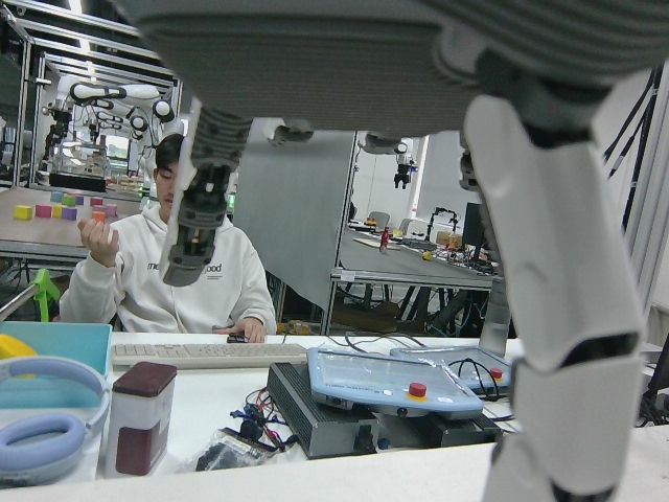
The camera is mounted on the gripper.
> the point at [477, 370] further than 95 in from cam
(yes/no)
No.
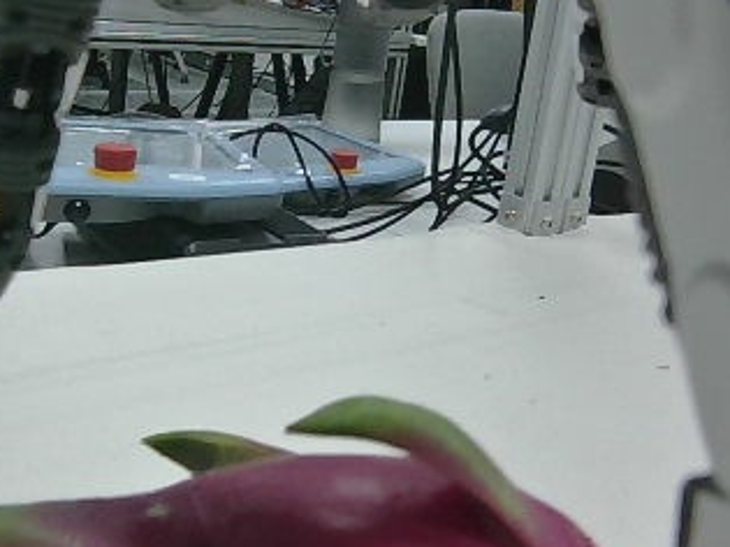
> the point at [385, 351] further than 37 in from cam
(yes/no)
No.
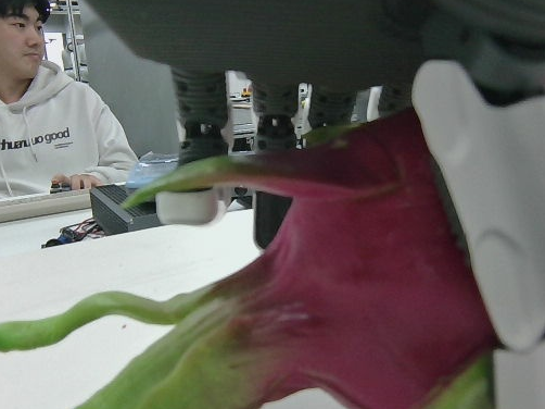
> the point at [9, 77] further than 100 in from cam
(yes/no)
No.
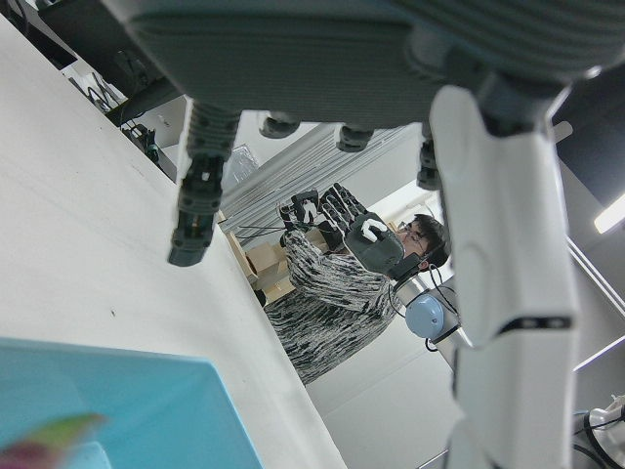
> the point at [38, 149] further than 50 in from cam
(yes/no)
No.
